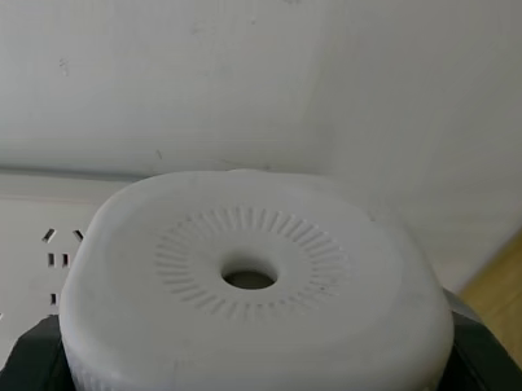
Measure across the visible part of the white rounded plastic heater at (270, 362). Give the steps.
True size: about 4.9 cm
Edges: (66, 351), (440, 372)
Apparent size = sqrt((440 - 66)^2 + (372 - 351)^2) = 375 px
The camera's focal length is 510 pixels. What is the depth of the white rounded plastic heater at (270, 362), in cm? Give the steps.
Distance = focal length * true size / apparent size = 510 * 4.9 / 375 = 6.7 cm
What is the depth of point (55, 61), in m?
0.198
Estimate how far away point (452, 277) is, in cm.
30.5
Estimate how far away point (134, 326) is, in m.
0.067
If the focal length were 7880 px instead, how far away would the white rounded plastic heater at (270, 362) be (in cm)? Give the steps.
Distance = focal length * true size / apparent size = 7880 * 4.9 / 375 = 103.0 cm
